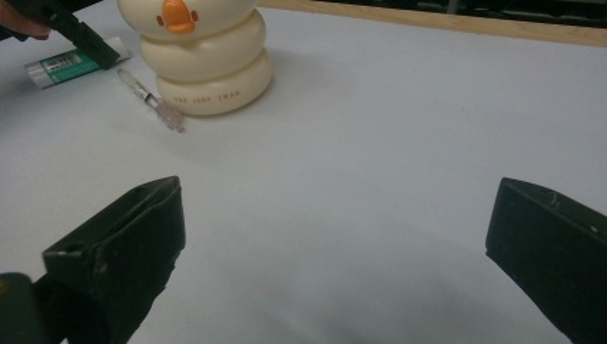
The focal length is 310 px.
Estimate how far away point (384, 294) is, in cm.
15.3
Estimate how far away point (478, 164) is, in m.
0.20
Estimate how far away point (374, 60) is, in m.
0.30
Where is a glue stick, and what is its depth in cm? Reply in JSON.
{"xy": [62, 68], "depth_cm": 32.5}
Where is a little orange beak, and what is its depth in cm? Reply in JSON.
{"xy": [178, 16], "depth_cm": 19.8}
